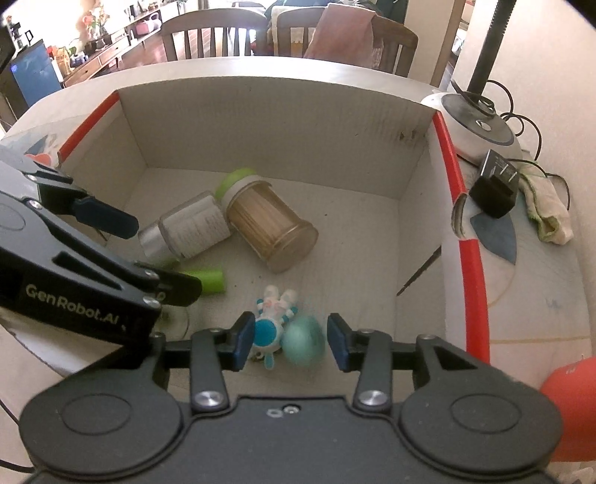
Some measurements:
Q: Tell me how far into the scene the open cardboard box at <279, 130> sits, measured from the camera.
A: Its depth is about 8.4 in.
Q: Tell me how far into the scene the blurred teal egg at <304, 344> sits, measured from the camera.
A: Its depth is about 6.5 in.
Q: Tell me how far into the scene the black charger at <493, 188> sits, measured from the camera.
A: Its depth is about 8.9 in.
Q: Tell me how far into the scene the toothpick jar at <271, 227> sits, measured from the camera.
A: Its depth is about 7.5 in.
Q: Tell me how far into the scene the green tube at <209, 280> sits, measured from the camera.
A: Its depth is about 7.7 in.
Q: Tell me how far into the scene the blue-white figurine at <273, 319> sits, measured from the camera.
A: Its depth is about 7.1 in.
